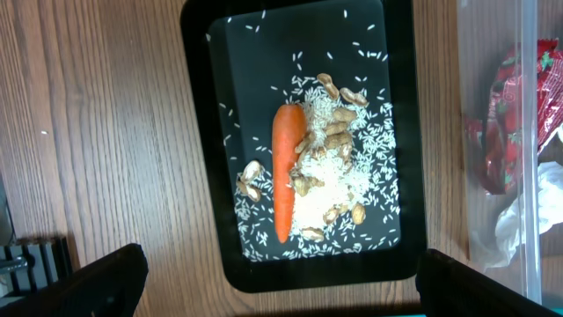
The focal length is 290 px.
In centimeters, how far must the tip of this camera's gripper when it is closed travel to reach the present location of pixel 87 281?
5.4

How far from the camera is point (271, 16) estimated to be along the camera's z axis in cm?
26.6

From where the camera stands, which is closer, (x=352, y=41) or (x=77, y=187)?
(x=352, y=41)

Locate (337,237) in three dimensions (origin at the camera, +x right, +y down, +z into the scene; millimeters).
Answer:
(57, 80, 296)

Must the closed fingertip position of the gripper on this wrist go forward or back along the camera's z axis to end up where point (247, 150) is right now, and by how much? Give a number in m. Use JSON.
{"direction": "forward", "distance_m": 0.191}

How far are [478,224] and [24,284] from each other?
475 mm

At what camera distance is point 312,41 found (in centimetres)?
26.7

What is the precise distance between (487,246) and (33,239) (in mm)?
485

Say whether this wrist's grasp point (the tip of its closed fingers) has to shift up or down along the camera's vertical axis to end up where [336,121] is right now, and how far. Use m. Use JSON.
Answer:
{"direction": "up", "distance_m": 0.071}

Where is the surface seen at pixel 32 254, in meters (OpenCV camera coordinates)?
(-0.263, 0.099, 0.297)

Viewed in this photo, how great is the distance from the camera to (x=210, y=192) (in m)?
0.288

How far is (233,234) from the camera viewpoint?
11.78 inches

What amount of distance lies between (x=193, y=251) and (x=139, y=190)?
8.7 cm

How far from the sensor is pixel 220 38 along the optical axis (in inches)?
10.70

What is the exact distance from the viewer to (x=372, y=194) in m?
0.287

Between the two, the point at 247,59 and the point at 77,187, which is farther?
the point at 77,187

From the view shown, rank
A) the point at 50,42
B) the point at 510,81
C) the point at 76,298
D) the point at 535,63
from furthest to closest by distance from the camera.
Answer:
the point at 50,42
the point at 510,81
the point at 535,63
the point at 76,298

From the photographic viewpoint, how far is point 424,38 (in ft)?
0.865

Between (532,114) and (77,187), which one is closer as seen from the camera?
(532,114)

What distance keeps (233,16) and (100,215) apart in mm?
251

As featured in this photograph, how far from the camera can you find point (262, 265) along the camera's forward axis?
0.306 meters

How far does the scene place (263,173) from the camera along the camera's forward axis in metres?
0.287

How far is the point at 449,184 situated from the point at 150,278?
33.4cm

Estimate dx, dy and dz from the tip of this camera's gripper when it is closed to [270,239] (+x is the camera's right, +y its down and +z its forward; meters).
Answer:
(-0.012, 0.050, 0.205)

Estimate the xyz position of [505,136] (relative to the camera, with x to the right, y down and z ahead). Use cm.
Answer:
(18.4, -2.0, 23.3)

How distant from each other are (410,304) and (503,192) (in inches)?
6.05

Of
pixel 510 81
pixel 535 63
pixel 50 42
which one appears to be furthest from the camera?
pixel 50 42
